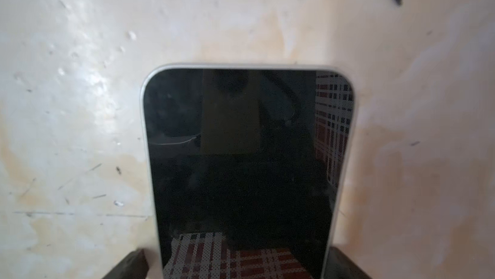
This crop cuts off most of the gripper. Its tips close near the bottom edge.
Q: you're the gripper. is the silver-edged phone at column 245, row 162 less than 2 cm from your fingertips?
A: no
